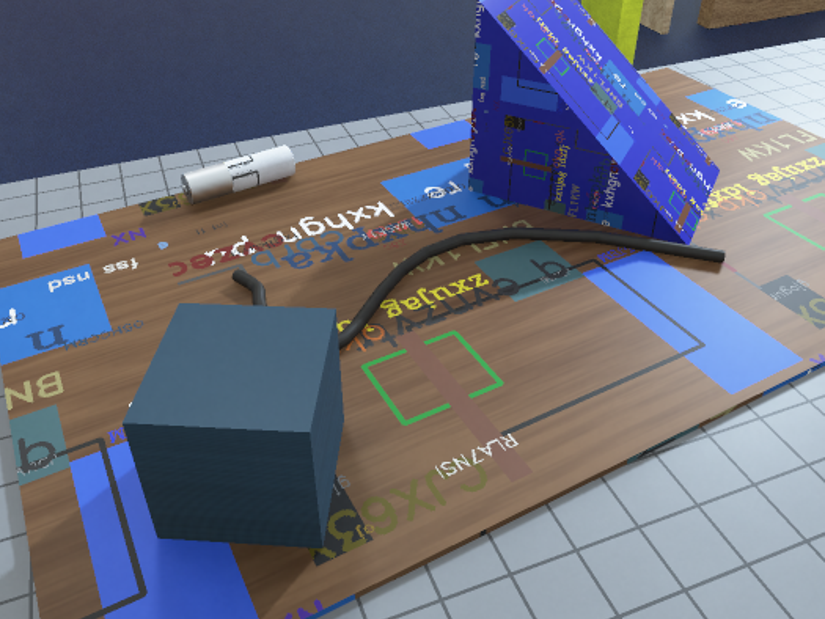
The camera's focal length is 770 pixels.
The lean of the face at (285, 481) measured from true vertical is 0 degrees.
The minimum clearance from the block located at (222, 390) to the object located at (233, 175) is 5 inches.
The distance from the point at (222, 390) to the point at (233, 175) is 7 inches.
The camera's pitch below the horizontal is 40 degrees.
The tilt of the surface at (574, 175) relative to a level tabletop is 90 degrees.
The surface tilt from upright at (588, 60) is 48 degrees.
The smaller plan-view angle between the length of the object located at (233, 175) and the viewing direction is 58 degrees.
